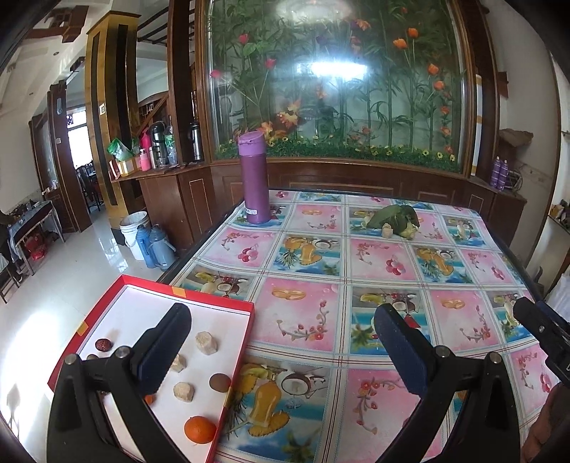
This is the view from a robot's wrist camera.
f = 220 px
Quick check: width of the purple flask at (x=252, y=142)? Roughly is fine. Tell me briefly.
Around 0.06 metres across.
